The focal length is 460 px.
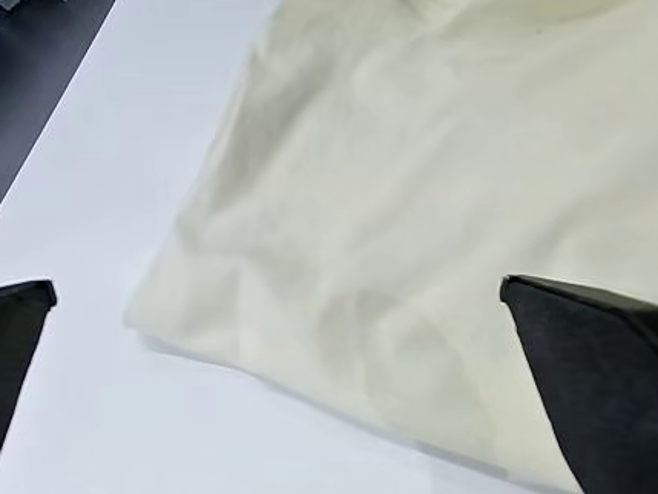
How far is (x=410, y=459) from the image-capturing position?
0.509ft

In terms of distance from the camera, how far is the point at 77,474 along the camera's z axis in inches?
9.28

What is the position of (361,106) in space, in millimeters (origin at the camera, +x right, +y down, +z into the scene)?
(18, -77, 265)

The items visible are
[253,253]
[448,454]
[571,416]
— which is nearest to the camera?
[571,416]

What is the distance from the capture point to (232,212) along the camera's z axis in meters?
0.28

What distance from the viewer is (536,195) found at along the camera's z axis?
17.9 centimetres

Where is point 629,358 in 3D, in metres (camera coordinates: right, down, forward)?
(0.040, 0.015, 0.062)

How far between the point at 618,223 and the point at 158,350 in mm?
221

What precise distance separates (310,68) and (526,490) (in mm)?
262

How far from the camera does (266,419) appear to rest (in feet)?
0.63

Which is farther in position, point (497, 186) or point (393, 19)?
point (393, 19)

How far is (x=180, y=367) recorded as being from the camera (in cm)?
23.5

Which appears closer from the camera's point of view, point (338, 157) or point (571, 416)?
point (571, 416)

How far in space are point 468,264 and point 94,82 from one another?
49.2cm

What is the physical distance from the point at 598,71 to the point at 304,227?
0.464 ft

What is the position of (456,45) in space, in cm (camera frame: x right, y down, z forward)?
(6.3, -10.0, 24.4)

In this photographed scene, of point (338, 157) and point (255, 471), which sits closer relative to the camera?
point (255, 471)

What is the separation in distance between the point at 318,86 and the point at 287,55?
0.150 feet

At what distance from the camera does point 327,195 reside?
24.3 cm

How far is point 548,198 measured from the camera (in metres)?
0.17

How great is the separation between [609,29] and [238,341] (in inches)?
8.32

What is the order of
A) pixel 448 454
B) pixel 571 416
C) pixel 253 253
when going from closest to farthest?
pixel 571 416 → pixel 448 454 → pixel 253 253

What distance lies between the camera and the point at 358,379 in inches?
6.99
